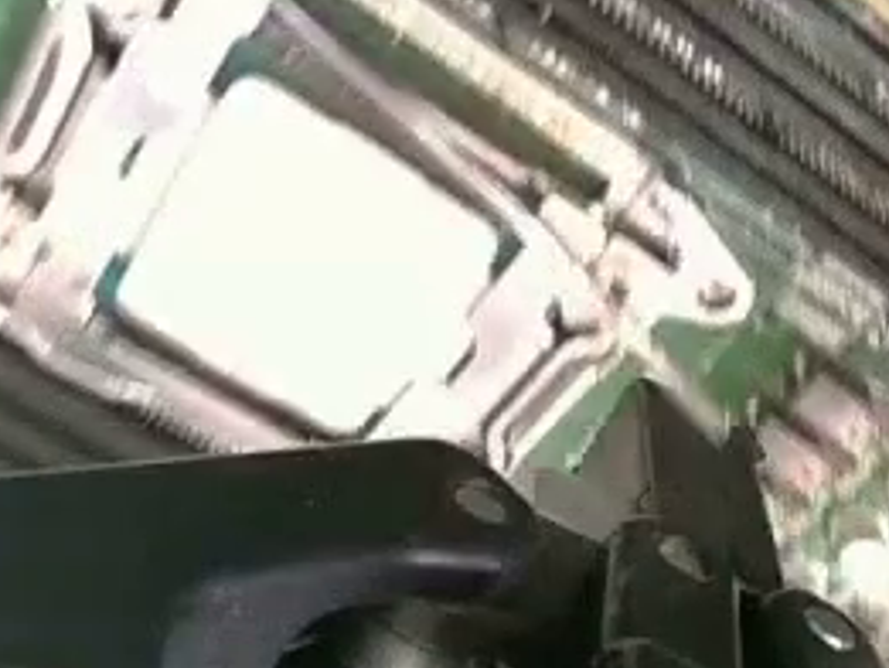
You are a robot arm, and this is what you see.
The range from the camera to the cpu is 18 cm.
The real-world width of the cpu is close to 4 cm.
